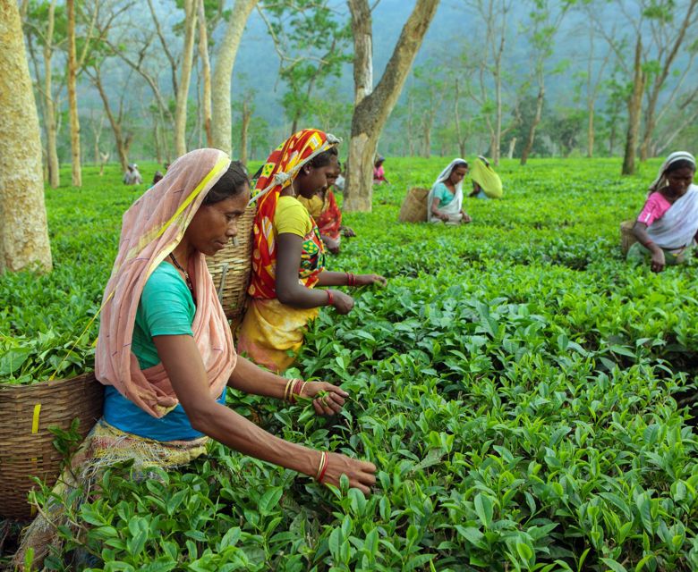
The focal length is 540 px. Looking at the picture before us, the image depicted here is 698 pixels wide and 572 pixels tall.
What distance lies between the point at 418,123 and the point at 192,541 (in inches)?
2613

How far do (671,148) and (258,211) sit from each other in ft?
175

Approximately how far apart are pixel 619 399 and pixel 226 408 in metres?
1.66

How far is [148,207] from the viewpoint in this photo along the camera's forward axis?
1948 millimetres

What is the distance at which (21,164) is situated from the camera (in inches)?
204

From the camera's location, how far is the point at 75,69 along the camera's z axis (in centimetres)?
1664

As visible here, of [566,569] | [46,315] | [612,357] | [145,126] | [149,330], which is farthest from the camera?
[145,126]

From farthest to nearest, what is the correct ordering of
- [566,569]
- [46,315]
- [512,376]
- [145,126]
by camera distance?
1. [145,126]
2. [46,315]
3. [512,376]
4. [566,569]

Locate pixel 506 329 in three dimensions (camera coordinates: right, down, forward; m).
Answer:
(0.87, 0.24, 3.01)

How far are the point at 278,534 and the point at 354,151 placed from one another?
8611 millimetres

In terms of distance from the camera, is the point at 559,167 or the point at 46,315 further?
the point at 559,167

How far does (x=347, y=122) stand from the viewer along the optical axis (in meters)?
52.7

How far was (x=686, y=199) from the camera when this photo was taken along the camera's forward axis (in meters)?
5.30

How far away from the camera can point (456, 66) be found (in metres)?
43.8

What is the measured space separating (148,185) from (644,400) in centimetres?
2166

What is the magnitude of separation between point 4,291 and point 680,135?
53.3 m

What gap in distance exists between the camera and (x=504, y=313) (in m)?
3.17

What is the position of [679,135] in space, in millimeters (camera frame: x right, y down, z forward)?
(28149, -12837, 46031)

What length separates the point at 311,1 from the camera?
46.3ft

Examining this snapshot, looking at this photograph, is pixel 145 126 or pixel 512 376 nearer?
pixel 512 376

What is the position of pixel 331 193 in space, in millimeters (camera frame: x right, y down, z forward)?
(-209, -1111, 6488)

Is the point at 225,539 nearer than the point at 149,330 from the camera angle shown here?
Yes

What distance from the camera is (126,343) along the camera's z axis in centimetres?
183
